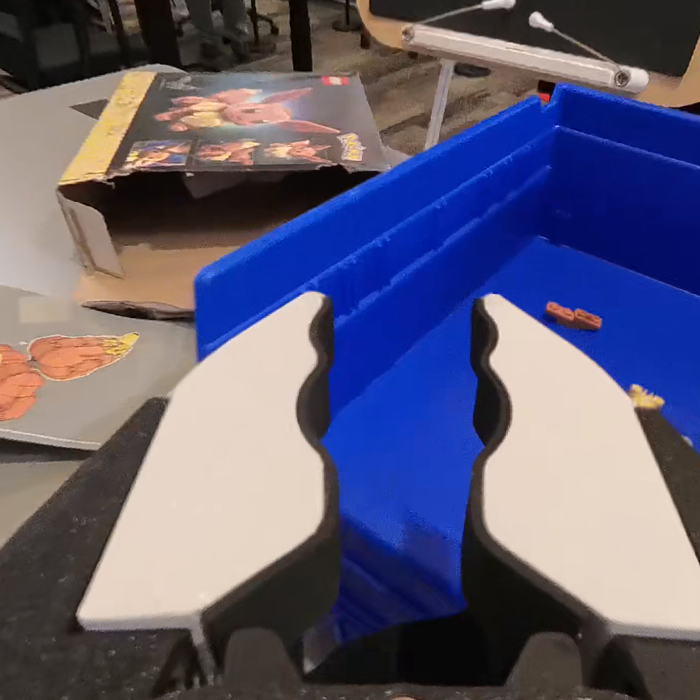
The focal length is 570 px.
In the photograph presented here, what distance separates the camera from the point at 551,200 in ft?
1.224

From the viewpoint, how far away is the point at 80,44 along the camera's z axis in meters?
2.076

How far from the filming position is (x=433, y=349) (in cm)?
30.9

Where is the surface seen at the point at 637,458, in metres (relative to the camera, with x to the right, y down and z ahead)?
(0.043, 0.016, 0.081)

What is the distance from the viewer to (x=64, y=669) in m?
0.061

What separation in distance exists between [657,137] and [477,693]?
1.144 feet

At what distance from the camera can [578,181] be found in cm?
35.5

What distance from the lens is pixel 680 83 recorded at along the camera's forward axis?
1.293 ft

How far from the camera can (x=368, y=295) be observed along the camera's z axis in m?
0.261

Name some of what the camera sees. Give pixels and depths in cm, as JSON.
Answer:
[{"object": "torn-open set box", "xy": [233, 129], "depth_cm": 53.3}]

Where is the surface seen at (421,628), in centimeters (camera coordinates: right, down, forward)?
(2.5, 9.3, 19.1)

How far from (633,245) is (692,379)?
0.105 meters

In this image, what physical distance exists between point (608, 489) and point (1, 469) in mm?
369

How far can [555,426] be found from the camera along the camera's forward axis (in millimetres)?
87
